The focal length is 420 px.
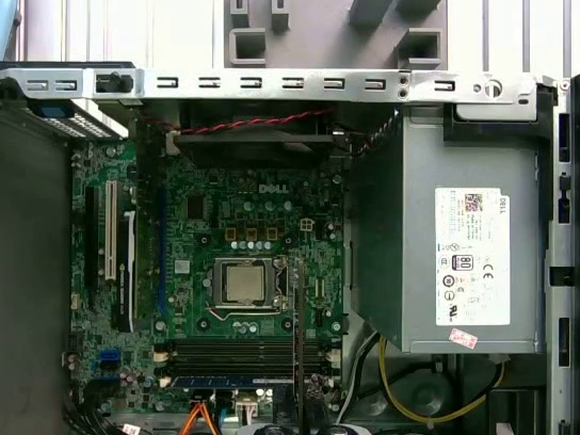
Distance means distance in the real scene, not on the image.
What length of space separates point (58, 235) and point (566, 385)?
0.375 meters

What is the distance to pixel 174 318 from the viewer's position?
36.9 cm

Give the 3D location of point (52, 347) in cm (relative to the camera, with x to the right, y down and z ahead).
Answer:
(-19.6, 10.7, 33.3)

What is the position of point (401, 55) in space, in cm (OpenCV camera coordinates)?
(10.0, -14.5, 39.2)

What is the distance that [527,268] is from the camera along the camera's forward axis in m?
0.243

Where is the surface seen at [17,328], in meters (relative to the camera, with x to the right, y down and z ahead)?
(-0.195, 0.079, 0.287)

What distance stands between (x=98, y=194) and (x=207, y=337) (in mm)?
160

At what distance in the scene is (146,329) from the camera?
0.366m

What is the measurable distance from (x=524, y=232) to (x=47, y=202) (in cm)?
34.2

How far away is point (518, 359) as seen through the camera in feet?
0.913

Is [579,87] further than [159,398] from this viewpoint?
No

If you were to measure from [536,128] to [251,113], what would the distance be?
157 millimetres

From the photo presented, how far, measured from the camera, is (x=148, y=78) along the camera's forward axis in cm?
22.2

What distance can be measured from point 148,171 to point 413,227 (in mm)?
203

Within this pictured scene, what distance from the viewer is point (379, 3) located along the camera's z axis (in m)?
0.367

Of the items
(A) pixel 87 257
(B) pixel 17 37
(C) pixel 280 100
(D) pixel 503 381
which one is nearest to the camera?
(C) pixel 280 100

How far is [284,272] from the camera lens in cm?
37.4

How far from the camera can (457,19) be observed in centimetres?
41.0

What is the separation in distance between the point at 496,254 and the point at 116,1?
1.273ft

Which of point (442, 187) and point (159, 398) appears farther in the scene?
point (159, 398)

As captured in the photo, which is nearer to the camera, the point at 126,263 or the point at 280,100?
the point at 280,100

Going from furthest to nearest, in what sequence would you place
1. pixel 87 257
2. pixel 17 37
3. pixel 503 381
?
pixel 17 37 → pixel 87 257 → pixel 503 381

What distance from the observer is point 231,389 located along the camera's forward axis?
0.357 metres
